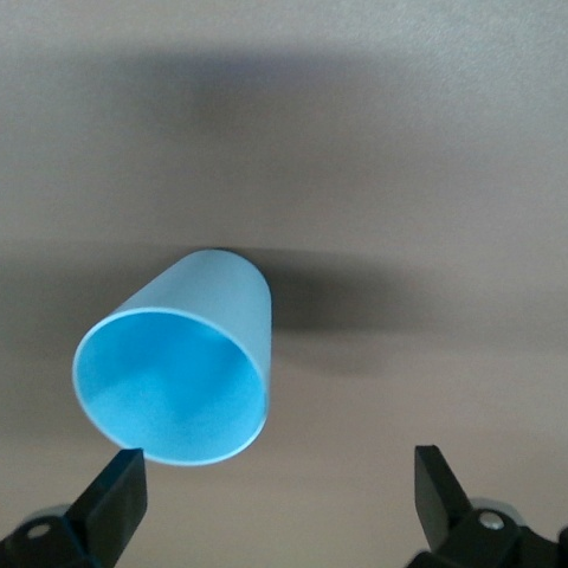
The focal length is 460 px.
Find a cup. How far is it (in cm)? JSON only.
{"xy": [185, 379], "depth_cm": 22.8}
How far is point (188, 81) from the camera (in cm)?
20.4
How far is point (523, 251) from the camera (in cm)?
22.9
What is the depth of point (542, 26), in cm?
18.5
